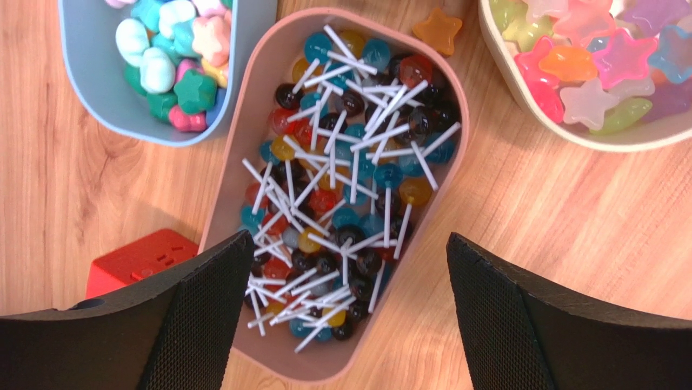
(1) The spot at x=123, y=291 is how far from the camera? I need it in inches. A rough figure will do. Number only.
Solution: 3
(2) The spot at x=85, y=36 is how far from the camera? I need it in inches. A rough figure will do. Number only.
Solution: 8
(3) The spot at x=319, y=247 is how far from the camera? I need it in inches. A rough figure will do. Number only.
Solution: 8
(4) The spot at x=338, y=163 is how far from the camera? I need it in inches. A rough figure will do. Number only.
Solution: 7
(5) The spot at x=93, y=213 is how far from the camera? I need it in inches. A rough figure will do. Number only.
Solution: 11
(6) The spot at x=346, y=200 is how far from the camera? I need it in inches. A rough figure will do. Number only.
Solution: 7
